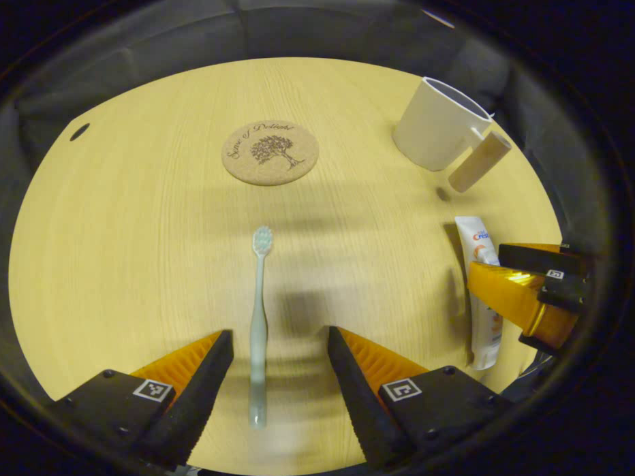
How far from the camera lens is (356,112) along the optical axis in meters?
0.262

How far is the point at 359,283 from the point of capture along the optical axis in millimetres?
178

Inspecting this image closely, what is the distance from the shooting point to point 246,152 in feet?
0.662

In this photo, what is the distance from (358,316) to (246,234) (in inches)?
4.84

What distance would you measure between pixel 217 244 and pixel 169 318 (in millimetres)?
87

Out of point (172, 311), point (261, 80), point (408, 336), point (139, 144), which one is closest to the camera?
point (172, 311)

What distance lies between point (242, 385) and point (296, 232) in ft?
0.515

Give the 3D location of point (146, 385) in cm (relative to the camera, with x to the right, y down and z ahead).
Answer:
(-7.0, 7.5, 5.0)

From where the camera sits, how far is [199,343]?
11.3cm

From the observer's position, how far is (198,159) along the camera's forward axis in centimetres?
19.8

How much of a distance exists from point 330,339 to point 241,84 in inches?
16.75

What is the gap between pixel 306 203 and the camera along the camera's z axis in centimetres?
19.6

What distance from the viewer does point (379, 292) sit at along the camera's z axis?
6.99 inches

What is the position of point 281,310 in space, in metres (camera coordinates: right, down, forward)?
(-0.027, 0.065, 0.161)

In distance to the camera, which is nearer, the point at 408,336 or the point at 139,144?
the point at 408,336

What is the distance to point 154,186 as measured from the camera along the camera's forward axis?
17.9 centimetres

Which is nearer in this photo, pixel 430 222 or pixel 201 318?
pixel 201 318

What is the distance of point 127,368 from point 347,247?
10.06 inches

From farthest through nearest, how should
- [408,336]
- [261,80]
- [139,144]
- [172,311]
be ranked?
[261,80]
[139,144]
[408,336]
[172,311]

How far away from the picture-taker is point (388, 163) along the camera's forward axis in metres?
0.229

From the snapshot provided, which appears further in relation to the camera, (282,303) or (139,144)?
(139,144)

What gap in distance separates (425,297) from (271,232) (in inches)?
6.22

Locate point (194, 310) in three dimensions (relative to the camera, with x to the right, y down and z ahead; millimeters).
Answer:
(-98, 68, 148)
